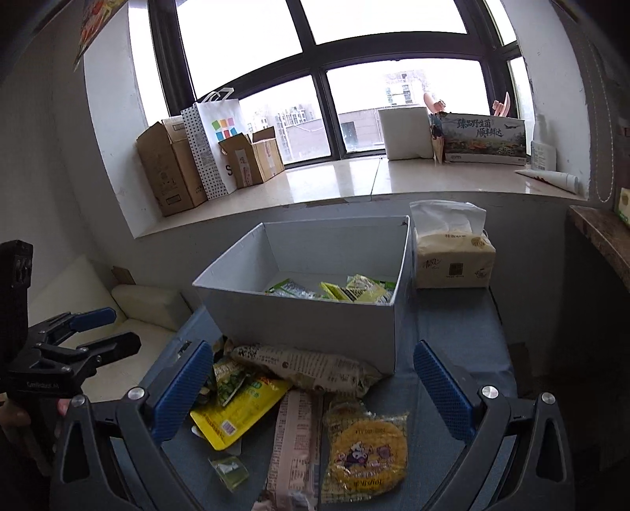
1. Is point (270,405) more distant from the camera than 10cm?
yes
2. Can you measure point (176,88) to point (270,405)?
It comes to 143.3cm.
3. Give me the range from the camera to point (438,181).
Its depth is about 45.0cm.
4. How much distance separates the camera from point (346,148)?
Its depth is about 92.1cm.
